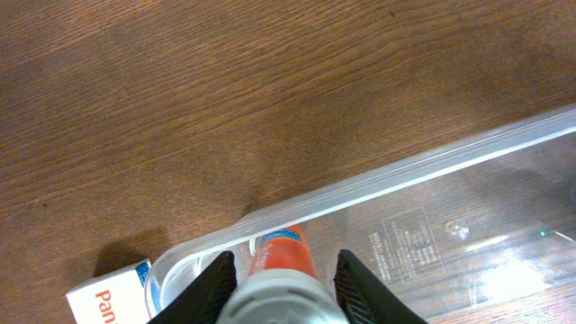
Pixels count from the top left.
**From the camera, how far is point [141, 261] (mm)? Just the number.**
209

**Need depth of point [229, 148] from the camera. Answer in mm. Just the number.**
211

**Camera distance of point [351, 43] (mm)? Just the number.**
203

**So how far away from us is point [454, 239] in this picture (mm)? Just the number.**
201

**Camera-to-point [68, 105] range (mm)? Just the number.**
220

